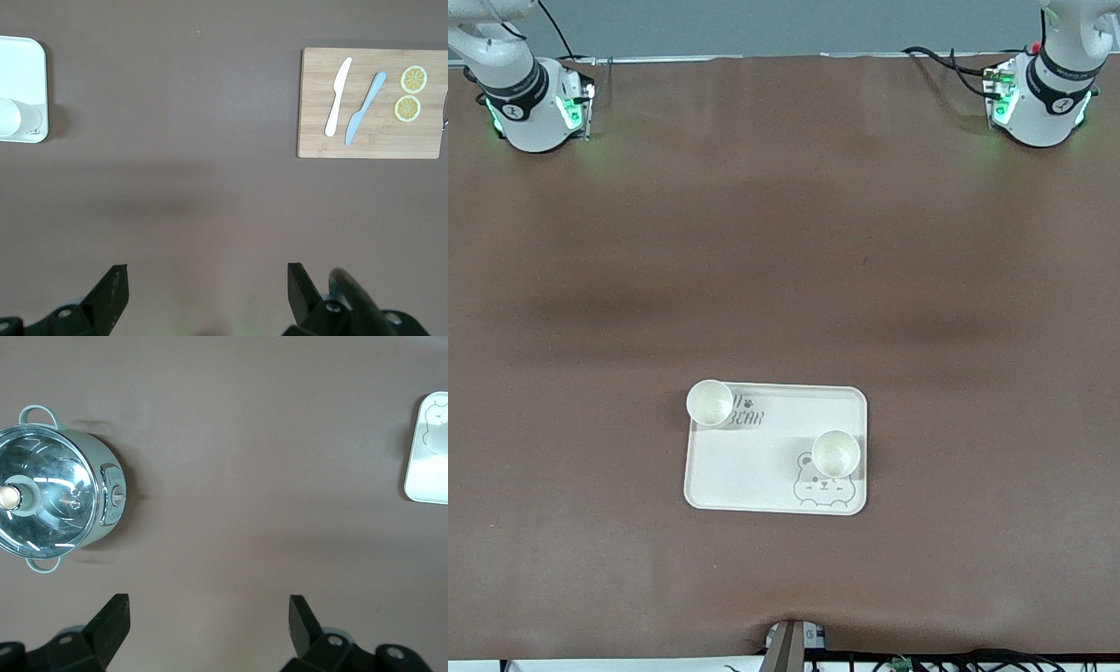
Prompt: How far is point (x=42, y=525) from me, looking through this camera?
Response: 21.3 inches

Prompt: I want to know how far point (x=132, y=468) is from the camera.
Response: 23.7 inches

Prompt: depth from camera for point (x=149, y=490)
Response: 23.9 inches

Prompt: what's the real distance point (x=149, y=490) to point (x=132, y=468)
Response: 2.5 inches

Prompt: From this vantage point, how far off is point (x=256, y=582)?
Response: 24.5 inches

